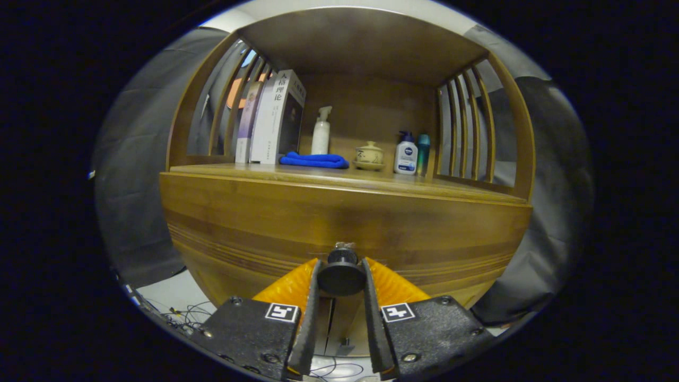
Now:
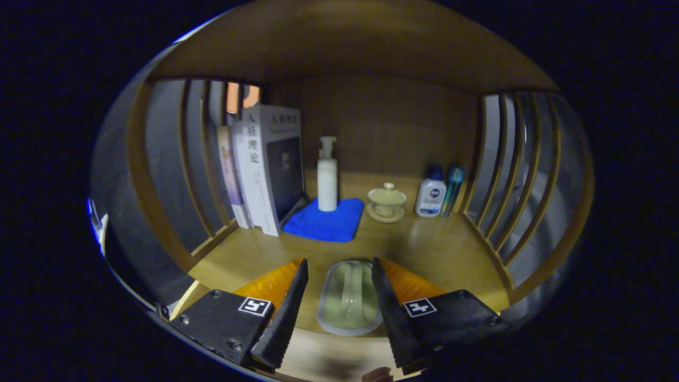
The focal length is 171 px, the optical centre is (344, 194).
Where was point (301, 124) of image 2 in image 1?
[305, 100]
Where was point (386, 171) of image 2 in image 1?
[367, 138]
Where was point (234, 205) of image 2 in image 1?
[241, 138]
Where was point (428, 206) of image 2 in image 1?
[405, 163]
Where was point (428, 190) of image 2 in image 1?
[403, 148]
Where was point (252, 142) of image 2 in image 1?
[280, 88]
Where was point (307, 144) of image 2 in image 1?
[306, 116]
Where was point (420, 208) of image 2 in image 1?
[398, 164]
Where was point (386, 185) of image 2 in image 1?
[369, 143]
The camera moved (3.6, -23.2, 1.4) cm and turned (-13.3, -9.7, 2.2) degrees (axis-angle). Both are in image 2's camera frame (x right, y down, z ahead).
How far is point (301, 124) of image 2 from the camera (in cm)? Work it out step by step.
Match in image 1: (305, 100)
Lens distortion: too large to triangulate
Depth by eye: about 36.2 cm
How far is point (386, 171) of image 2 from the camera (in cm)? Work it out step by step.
Match in image 1: (367, 138)
Lens distortion: too large to triangulate
Depth by eye: about 38.4 cm
